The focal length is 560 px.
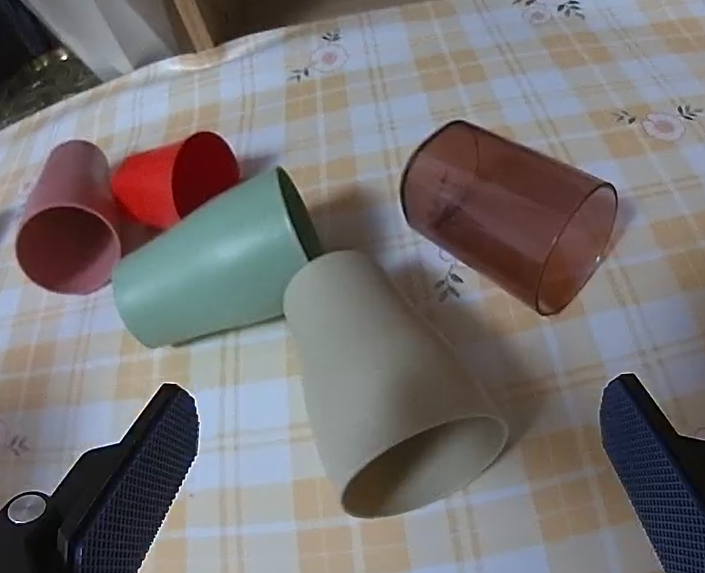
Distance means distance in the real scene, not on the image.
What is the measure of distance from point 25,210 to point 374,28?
320 millimetres

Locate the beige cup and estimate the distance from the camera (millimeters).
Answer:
(395, 391), 197 millimeters

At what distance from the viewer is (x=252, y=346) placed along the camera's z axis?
30.3cm

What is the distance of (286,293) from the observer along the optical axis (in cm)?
26.6

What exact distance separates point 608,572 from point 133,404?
0.837 feet

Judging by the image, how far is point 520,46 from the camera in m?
0.409

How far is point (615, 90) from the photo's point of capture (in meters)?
0.359

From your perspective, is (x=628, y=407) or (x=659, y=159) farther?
(x=659, y=159)

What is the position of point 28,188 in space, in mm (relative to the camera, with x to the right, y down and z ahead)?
(-298, -83, 448)

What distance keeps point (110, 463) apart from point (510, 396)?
20.6cm

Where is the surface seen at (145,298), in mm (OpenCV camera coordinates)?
(-106, 7, 274)

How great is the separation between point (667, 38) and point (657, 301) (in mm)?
268

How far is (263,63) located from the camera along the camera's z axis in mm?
447

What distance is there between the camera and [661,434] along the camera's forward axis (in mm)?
85

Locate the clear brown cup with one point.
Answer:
(508, 216)

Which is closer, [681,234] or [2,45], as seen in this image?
[681,234]

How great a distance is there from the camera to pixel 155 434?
95mm

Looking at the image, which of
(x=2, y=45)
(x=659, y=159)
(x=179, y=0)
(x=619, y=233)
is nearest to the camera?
(x=619, y=233)

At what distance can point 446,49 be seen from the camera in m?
0.425
